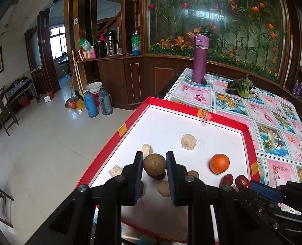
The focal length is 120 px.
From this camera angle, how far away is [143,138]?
8.83 inches

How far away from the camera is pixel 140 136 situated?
0.759 feet

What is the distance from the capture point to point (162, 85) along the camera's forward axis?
141.3cm

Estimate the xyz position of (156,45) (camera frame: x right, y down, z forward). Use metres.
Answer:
(0.059, -0.875, 1.208)

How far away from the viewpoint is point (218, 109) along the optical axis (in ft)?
1.072

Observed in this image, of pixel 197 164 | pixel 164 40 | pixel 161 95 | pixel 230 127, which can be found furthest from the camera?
pixel 164 40

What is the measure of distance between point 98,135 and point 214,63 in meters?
1.448

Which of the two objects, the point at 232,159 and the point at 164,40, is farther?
the point at 164,40

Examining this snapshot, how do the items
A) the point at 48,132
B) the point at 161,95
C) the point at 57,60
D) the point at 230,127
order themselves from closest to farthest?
the point at 230,127 < the point at 161,95 < the point at 48,132 < the point at 57,60

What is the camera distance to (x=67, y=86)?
262.8cm

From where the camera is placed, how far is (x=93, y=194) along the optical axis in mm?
65

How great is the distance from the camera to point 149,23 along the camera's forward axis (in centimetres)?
105.0

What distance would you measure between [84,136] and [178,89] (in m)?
1.227

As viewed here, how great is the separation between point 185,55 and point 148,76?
50.1 cm

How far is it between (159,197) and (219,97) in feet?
1.280

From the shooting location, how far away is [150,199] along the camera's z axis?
141 millimetres

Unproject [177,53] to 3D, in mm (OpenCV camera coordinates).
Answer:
(275, -742, 1155)

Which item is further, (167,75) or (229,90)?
(167,75)

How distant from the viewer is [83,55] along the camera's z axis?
4.475 ft

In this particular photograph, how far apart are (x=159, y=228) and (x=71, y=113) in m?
1.965

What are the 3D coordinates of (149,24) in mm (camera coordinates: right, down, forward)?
(-23, -1100, 1061)

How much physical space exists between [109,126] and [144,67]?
2.634 ft

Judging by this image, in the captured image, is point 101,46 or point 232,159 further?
point 101,46
